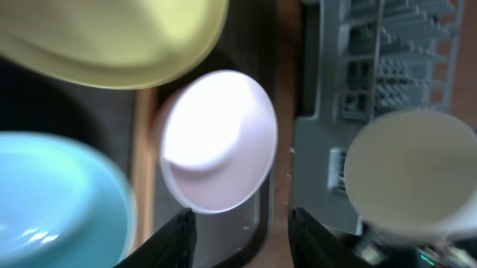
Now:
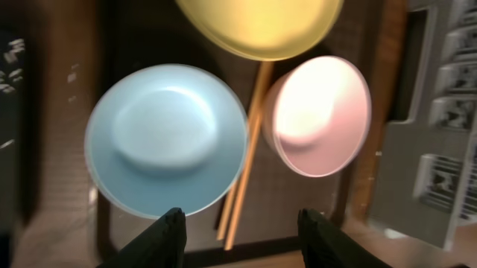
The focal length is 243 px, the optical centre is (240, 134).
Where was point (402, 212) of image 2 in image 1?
[320, 205]
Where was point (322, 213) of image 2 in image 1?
[246, 227]
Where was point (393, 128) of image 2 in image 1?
[302, 124]
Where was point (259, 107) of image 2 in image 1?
[148, 140]
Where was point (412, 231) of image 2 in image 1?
[330, 222]
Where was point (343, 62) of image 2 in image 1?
[241, 74]
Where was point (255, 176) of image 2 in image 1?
[161, 219]
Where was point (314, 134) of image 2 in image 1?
[223, 152]
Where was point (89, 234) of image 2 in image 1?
out of view
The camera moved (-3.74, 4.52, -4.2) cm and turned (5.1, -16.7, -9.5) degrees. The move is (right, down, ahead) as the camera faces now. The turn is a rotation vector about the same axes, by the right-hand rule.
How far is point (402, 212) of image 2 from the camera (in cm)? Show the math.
In image 1: (320, 205)
Lens distortion: small
Without the rotation = (320, 205) rotated by (-5.1, 16.7, 9.5) degrees = (396, 264)
Parallax in y = 264 - 212 = 52 px
Pixels from centre = 264 - 134 = 130 px
Depth = (focal length * move down - pixels from centre * move ahead) / parallax = (243 * 4.52 - 130 * (-4.2)) / 52 = (1098.36 - (-546)) / 52 = 1644.36 / 52 = 31.6 cm
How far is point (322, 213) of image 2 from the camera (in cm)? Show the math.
In image 1: (246, 227)
Lens distortion: small
Without the rotation = (246, 227) rotated by (-5.1, 16.7, 9.5) degrees = (302, 263)
Parallax in y = 263 - 213 = 50 px
Pixels from centre = 263 - 134 = 129 px
Depth = (focal length * move down - pixels from centre * move ahead) / parallax = (243 * 4.52 - 129 * (-4.2)) / 50 = (1098.36 - (-541.8)) / 50 = 1640.16 / 50 = 32.8 cm
